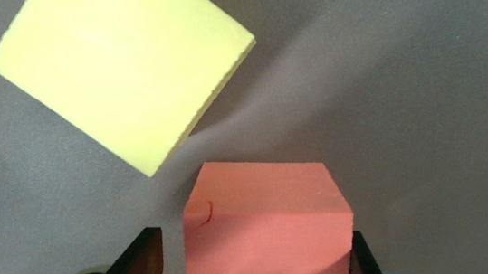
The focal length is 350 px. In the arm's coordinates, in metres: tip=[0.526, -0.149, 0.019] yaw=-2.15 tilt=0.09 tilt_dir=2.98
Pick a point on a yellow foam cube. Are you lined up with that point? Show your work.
Yellow foam cube: at (119, 89)
Where the gripper would land: (252, 252)
Gap right in the image ≈ -0.040 m
Gap up in the image ≈ 0.081 m
Image right, in the arm's axes = (cos(yaw), sin(yaw)) = (cos(-2.15), sin(-2.15)) = (-0.547, -0.837)
Image up, in the arm's axes = (-sin(yaw), cos(yaw)) = (0.837, -0.547)
Move = gap right × image right + gap up × image up = -0.040 × (-0.547, -0.837) + 0.081 × (0.837, -0.547) = (0.090, -0.011) m
New position = tip + move = (0.526, -0.149) + (0.090, -0.011) = (0.616, -0.160) m
Length of the move = √(0.090² + (-0.011)²) = 0.091 m
Lined up (within 0.02 m)? 0.091 ≥ 0.02, so no
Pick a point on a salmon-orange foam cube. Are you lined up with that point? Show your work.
Salmon-orange foam cube: at (267, 252)
Where the gripper would land: (252, 252)
Gap right in the image ≈ 0.007 m
Gap up in the image ≈ 0.019 m
Image right, in the arm's axes = (cos(yaw), sin(yaw)) = (cos(-2.15), sin(-2.15)) = (-0.547, -0.837)
Image up, in the arm's axes = (-sin(yaw), cos(yaw)) = (0.837, -0.547)
Move = gap right × image right + gap up × image up = 0.007 × (-0.547, -0.837) + 0.019 × (0.837, -0.547) = (0.012, -0.016) m
New position = tip + move = (0.526, -0.149) + (0.012, -0.016) = (0.538, -0.165) m
Length of the move = √(0.012² + (-0.016)²) = 0.02000 m
Lined up (within 0.02 m)? 0.02000 ≥ 0.02, so no
